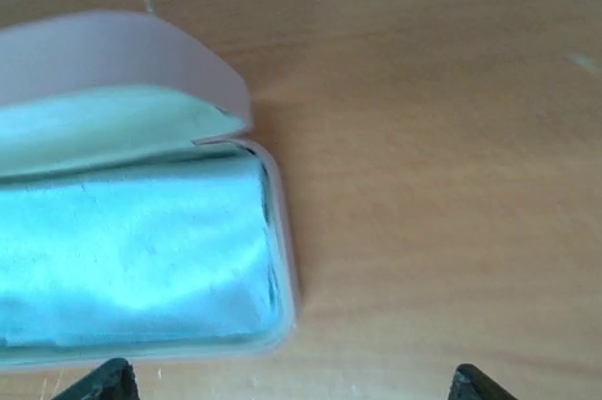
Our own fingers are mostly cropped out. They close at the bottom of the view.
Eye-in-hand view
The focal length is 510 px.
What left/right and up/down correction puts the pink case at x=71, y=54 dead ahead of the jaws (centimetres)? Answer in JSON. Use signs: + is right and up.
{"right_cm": -3.8, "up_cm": 5.6}
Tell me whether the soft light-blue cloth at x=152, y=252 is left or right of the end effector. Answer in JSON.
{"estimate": "left"}
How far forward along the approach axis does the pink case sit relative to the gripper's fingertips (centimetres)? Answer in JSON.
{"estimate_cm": 2.0}
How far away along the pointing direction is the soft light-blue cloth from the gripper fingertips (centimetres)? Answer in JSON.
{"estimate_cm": 6.9}
